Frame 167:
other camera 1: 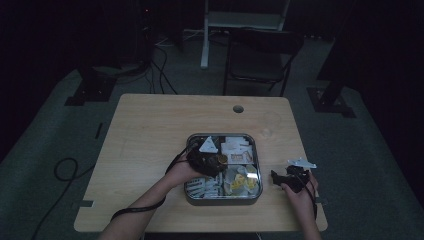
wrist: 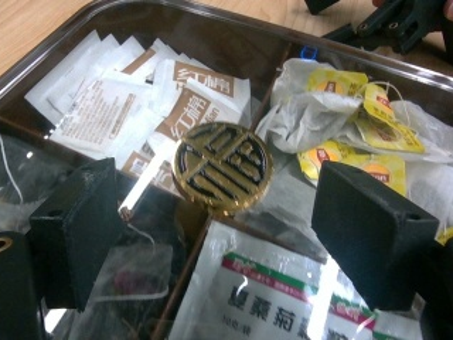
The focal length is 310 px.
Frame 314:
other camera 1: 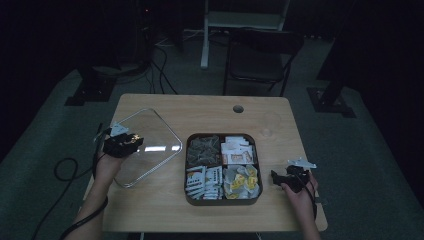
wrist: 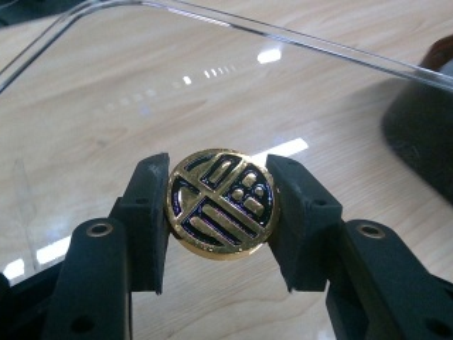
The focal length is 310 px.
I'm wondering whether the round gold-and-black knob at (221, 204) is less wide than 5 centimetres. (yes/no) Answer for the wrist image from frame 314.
yes
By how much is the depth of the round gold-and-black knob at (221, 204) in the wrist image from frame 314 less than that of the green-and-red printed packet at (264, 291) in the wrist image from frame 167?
2.9 centimetres
